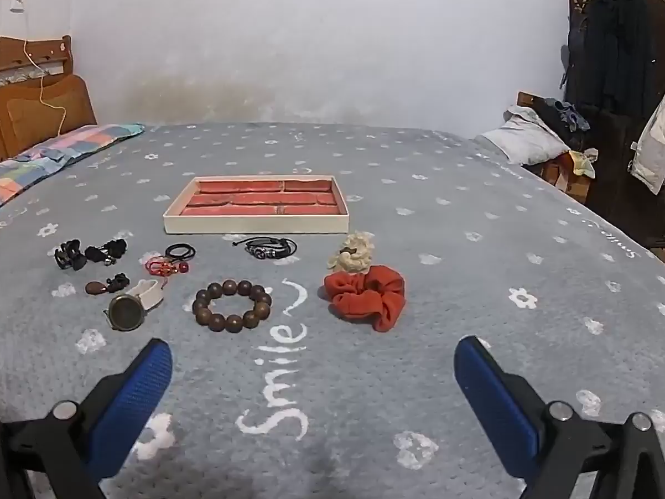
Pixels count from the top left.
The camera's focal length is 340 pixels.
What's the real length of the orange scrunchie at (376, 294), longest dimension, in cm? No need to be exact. 10 centimetres
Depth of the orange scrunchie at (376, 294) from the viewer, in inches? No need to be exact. 15 inches
